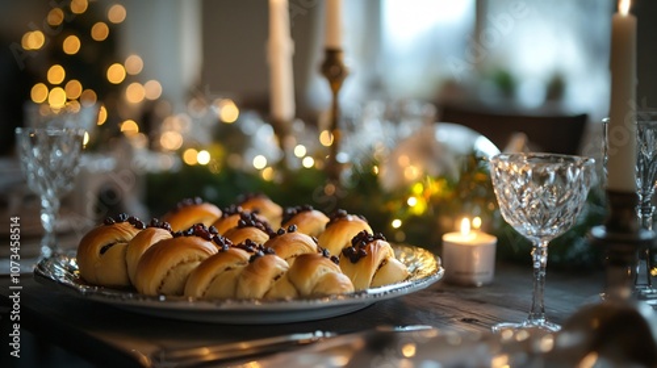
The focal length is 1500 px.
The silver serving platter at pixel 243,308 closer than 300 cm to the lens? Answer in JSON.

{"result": true}

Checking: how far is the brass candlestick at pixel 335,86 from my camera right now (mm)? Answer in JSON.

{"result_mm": 1935}

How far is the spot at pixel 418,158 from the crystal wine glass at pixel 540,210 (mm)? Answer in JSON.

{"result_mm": 607}

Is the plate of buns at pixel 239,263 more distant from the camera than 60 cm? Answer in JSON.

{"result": true}

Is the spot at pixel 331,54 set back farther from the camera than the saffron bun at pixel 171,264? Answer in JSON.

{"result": true}

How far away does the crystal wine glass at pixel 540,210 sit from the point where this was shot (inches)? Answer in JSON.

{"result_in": 54}

